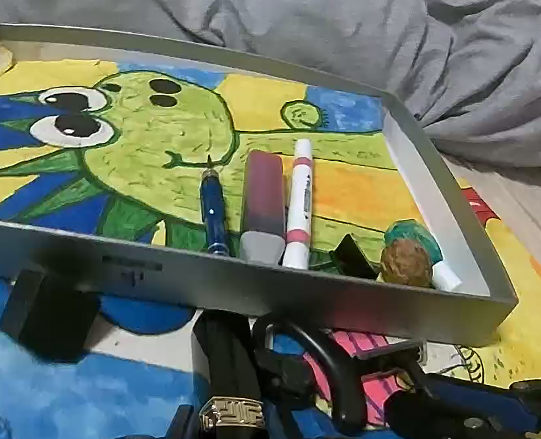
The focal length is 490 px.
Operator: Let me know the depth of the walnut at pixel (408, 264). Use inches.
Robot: 9.4 inches.
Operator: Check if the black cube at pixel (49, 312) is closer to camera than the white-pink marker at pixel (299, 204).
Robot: Yes.
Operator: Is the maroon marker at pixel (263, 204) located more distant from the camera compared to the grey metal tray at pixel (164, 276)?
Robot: Yes.
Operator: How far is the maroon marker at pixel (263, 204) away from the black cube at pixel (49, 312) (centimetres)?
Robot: 12.6 centimetres.
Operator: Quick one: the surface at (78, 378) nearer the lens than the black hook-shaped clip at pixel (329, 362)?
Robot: Yes.
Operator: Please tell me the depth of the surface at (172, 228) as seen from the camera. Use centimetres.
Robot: 24.5 centimetres.
